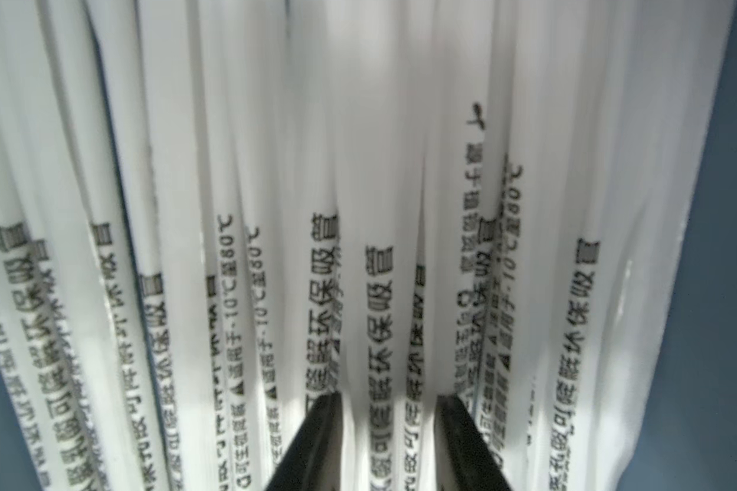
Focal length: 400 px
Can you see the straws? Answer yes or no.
Yes
